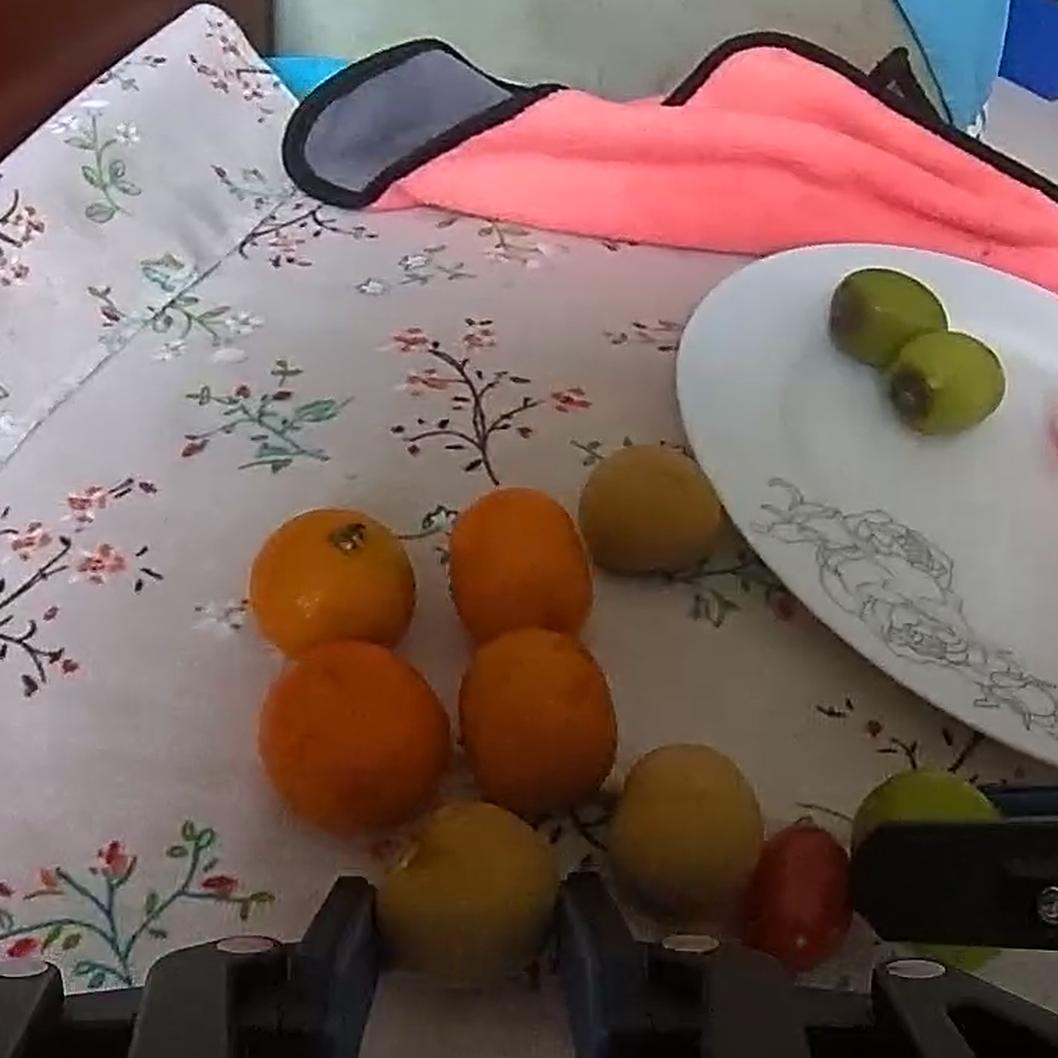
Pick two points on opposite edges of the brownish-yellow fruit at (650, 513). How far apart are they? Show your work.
True size ~ 2.7 cm
Edges: (650, 445), (650, 573)
Size in the image = 573 - 445 = 128 px
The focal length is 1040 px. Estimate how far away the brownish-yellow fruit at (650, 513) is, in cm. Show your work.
Distance from the camera = focal length * true size / size in the image = 1040 * 2.7 / 128 = 21.9 cm
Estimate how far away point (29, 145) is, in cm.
25.8
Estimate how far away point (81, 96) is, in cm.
27.7
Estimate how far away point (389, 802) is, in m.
0.169
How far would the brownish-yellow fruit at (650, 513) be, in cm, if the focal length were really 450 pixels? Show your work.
Distance from the camera = focal length * true size / size in the image = 450 * 2.7 / 128 = 9.5 cm
